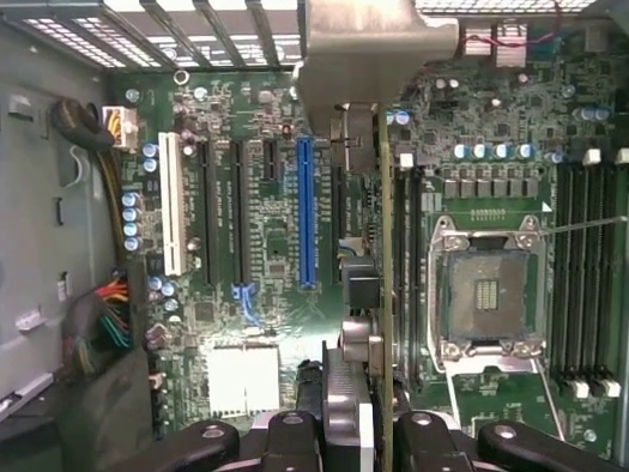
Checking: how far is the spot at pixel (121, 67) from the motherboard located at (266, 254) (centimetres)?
Estimated: 14.0 centimetres.

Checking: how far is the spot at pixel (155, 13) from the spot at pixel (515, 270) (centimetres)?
Estimated: 24.9 centimetres.

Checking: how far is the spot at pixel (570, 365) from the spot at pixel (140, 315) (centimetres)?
Estimated: 27.7 centimetres.

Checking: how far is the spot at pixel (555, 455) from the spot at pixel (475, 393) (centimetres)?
Estimated: 23.7 centimetres.

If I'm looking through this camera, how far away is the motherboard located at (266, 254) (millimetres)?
301 millimetres, roughly.

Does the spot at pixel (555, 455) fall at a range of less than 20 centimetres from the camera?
yes

